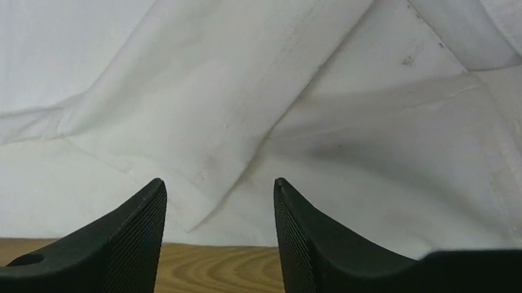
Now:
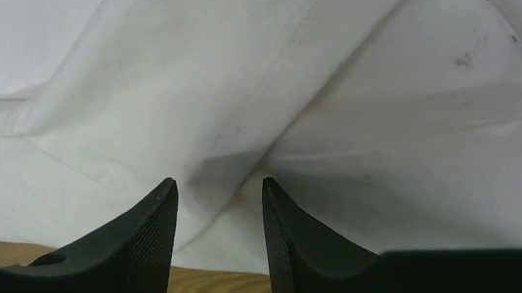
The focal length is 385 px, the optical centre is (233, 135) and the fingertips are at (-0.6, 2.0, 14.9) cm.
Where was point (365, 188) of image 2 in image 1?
[341, 157]
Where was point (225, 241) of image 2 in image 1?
[233, 218]
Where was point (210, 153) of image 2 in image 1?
[221, 141]
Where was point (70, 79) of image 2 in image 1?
[110, 86]
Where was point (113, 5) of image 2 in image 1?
[149, 25]
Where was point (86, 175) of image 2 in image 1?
[116, 168]
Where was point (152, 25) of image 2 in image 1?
[178, 40]
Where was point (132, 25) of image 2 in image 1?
[162, 41]
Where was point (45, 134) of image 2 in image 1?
[84, 133]
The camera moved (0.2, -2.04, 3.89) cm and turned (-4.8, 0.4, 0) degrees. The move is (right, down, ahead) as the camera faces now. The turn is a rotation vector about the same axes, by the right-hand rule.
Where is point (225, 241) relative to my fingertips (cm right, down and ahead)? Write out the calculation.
In image 1: (233, 218)
Lens distortion: small
Without the rotation = (233, 218) rotated by (4.8, -0.4, 0) degrees = (230, 185)
Shift in y = 185 - 241 = -56 px
Pixels from centre = 185 - 135 = 50 px
Depth = (focal length * move down - pixels from centre * move ahead) / shift = (385 * (-2.04) - 50 * 3.89) / (-56) = (-785.4 - 194.5) / (-56) = -979.9 / (-56) = 17.5 cm
Right of the camera = (x - centre x) * depth / focal length = (225 - 233) * 17.5 / 385 = -0.4 cm
Down from the camera = (y - centre y) * depth / focal length = (241 - 135) * 17.5 / 385 = 4.8 cm
Offset = (right, down, depth) - fingertips = (-0.4, 4.8, 17.5) - (-0.6, 2.0, 14.9) = (0.2, 2.8, 2.6) cm
Between the fingers? no
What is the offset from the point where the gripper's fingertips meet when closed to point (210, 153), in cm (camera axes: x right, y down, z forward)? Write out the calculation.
In image 1: (221, 141)
Lens distortion: small
Without the rotation = (221, 141) rotated by (4.8, -0.4, 0) degrees = (218, 109)
Shift in y = 109 - 153 = -44 px
Pixels from centre = 109 - 135 = -26 px
Depth = (focal length * move down - pixels from centre * move ahead) / shift = (385 * (-2.04) - (-26) * 3.89) / (-44) = (-785.4 - (-101.14)) / (-44) = -684.26 / (-44) = 15.6 cm
Right of the camera = (x - centre x) * depth / focal length = (210 - 233) * 15.6 / 385 = -0.9 cm
Down from the camera = (y - centre y) * depth / focal length = (153 - 135) * 15.6 / 385 = 0.7 cm
Offset = (right, down, depth) - fingertips = (-0.9, 0.7, 15.6) - (-0.6, 2.0, 14.9) = (-0.3, -1.3, 0.7) cm
Between the fingers? maybe
